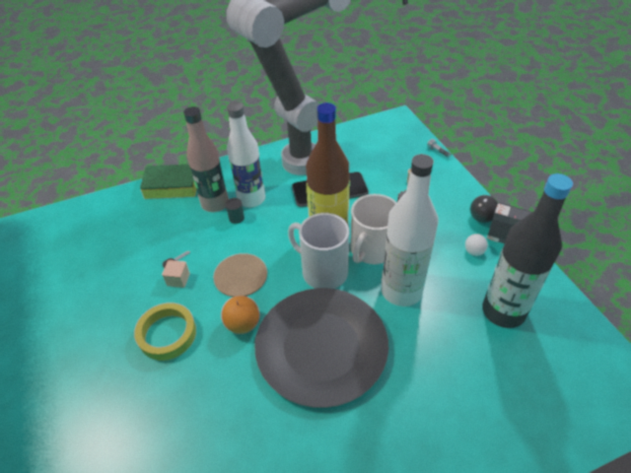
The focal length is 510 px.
Q: distance from camera to the bottle seen at 526,258 in millimeters?
A: 731
Q: I'm trying to tell which is farther from the camera, the surface at 550,90 or the mug seen at 322,261.
A: surface at 550,90
Q: Give me the direct distance from the bottle seen at 526,258 to the surface at 226,200. Answer in millimeters.
A: 611
Q: Is the gap between the camera and the coaster seen at 240,275 smaller than 2000mm?
A: Yes
Q: Who's closer to the camera, the surface at 301,239 or the surface at 586,207?
A: surface at 301,239
Q: From where this photo was taken, how far away is the surface at 579,178 in millimeters?
A: 2164
